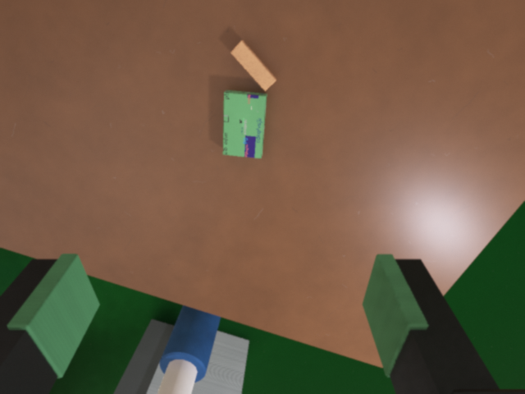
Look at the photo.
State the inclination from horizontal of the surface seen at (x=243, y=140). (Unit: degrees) 0
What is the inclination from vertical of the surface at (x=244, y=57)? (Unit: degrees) 90
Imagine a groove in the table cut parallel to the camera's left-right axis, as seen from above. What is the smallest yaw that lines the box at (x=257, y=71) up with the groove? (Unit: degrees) 46
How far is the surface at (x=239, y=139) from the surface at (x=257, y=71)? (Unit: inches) 3.1
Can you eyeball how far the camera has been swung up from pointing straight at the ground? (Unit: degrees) 27
